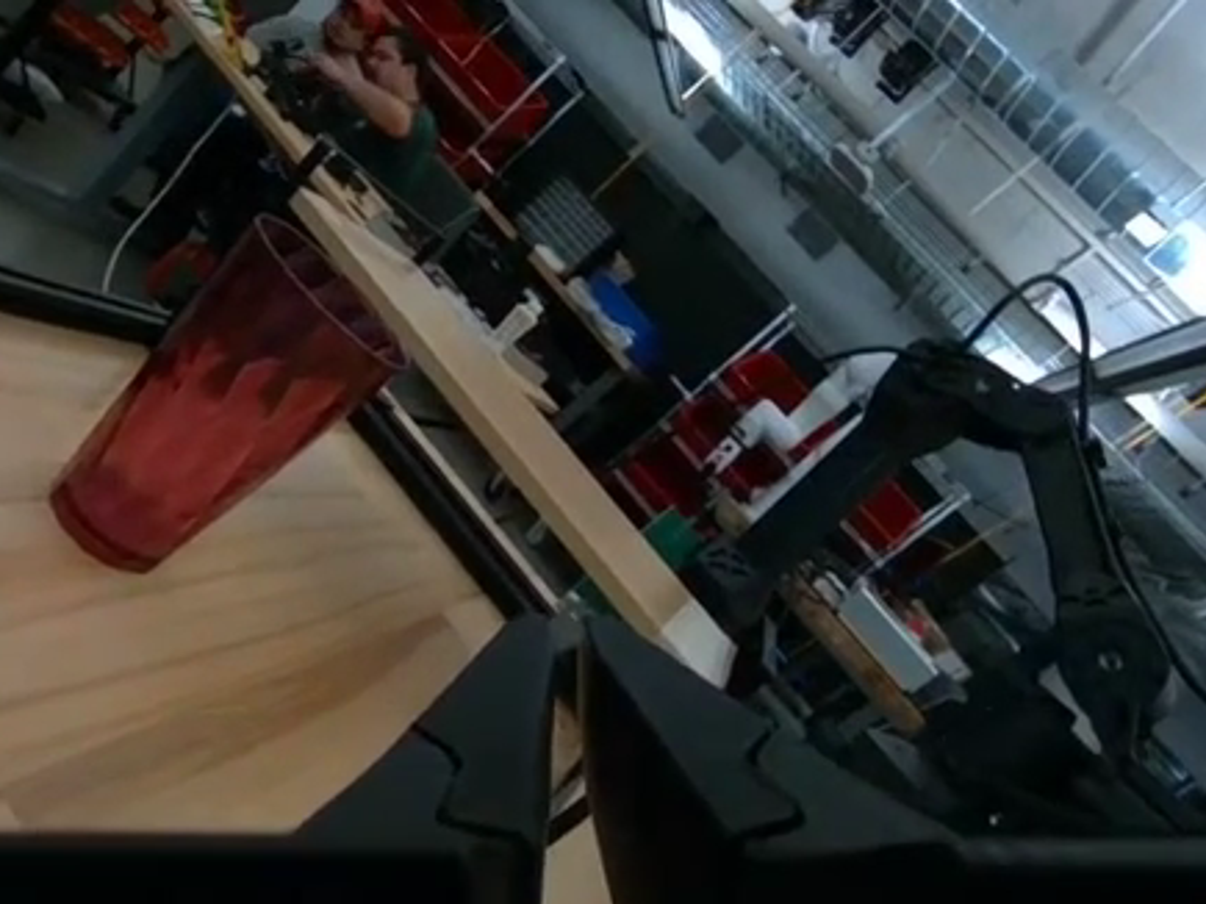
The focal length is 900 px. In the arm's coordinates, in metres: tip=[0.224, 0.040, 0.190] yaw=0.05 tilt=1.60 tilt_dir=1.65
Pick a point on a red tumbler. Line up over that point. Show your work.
Red tumbler: at (273, 359)
Where the gripper would land: below the picture
Offset right in the picture ≈ -0.063 m
Offset up in the picture ≈ 0.273 m
Picture right, in the arm's axes = (cos(yaw), sin(yaw)) = (cos(0.05), sin(0.05)) = (0.999, 0.050)
Picture up, in the arm's axes = (-sin(yaw), cos(yaw)) = (-0.050, 0.999)
Move = offset right · picture right + offset up · picture up = -0.063 · (0.999, 0.050) + 0.273 · (-0.050, 0.999) = (-0.077, 0.270) m
Target = tip + move = (0.224, 0.040) + (-0.077, 0.270) = (0.147, 0.310) m
Distance to move = √((-0.077)² + 0.270²) = 0.281 m
Lined up to begin with (within 0.02 m)? 0.281 ≥ 0.02, so no
